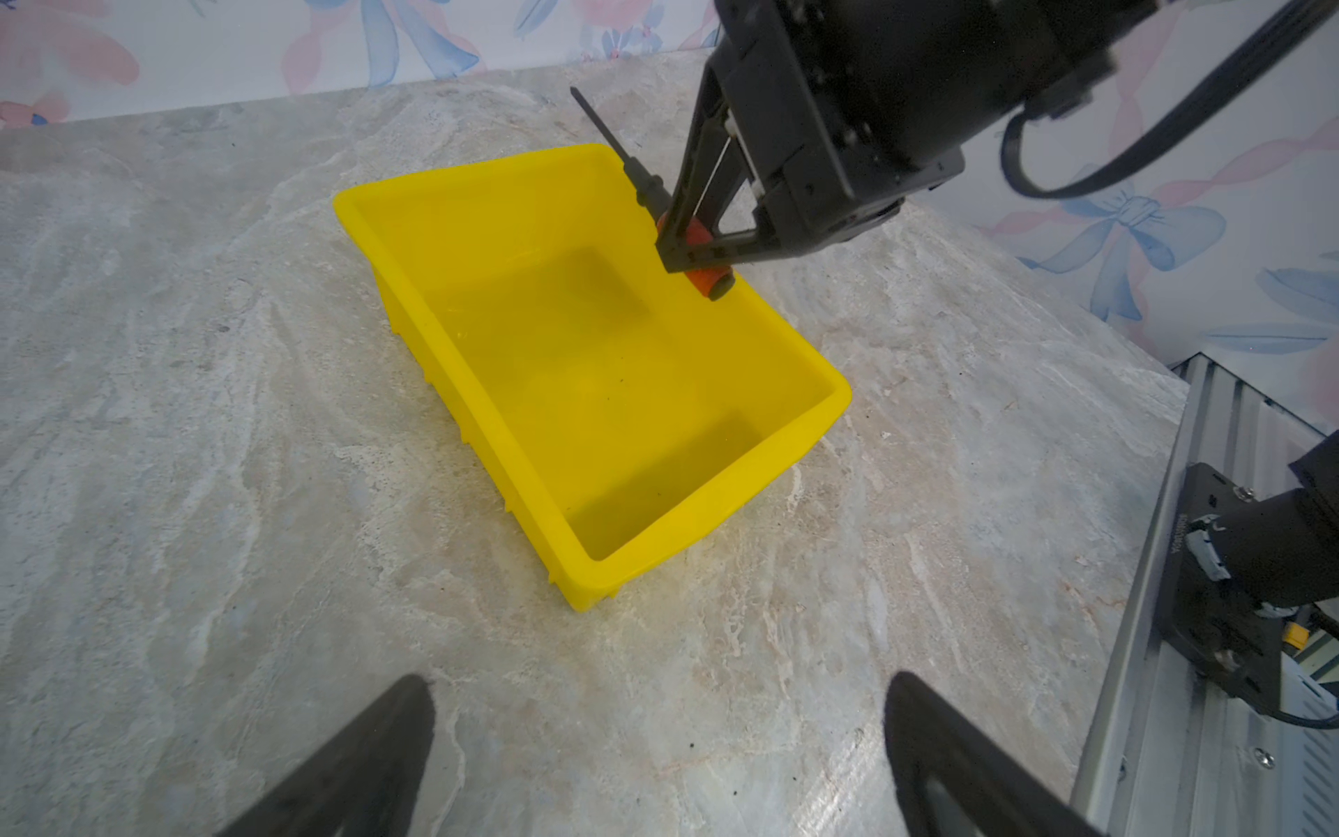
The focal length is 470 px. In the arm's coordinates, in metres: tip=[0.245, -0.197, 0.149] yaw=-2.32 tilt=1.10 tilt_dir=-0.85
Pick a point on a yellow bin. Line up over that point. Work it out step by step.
Yellow bin: at (634, 399)
Going straight down, the gripper lands at: (594, 747)
Gap right in the image ~ 0.011 m
Gap up in the image ~ 0.176 m
Image right, in the arm's axes = (cos(yaw), sin(yaw)) = (cos(-2.32), sin(-2.32)) = (-0.681, -0.732)
Image up, in the arm's axes = (-sin(yaw), cos(yaw)) = (0.732, -0.681)
Move = gap right * image right + gap up * image up = 0.011 * (-0.681, -0.732) + 0.176 * (0.732, -0.681) = (0.121, -0.128) m
Target = tip + move = (0.245, -0.197) + (0.121, -0.128) = (0.366, -0.325) m
Distance to move = sqrt(0.121**2 + (-0.128)**2) = 0.176 m
Already lined up (within 0.02 m)? 0.176 >= 0.02, so no
